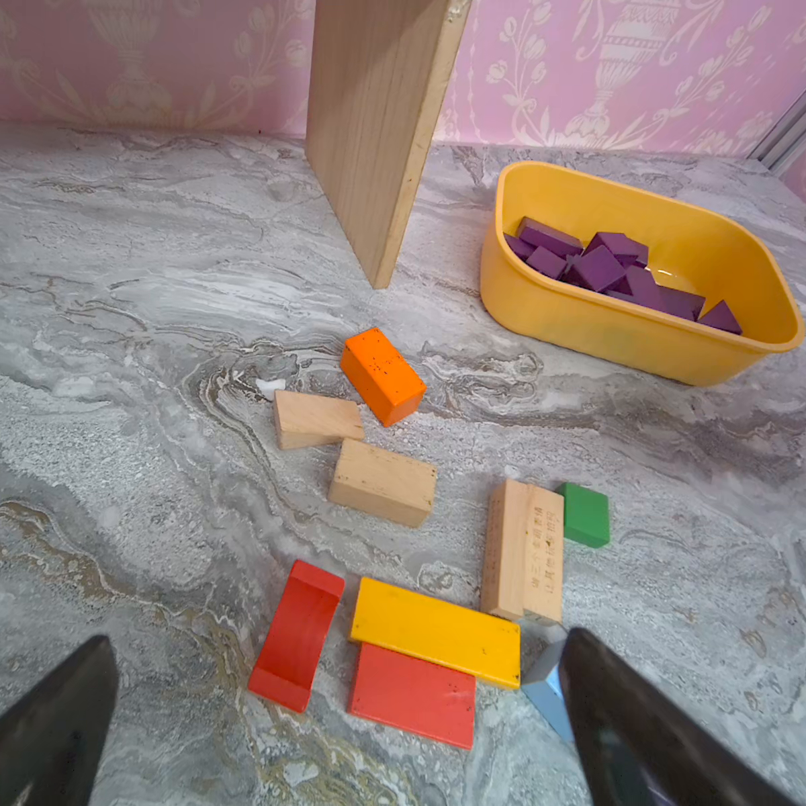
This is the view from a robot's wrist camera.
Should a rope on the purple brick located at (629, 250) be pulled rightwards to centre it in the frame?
no
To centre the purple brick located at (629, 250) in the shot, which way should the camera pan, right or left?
right
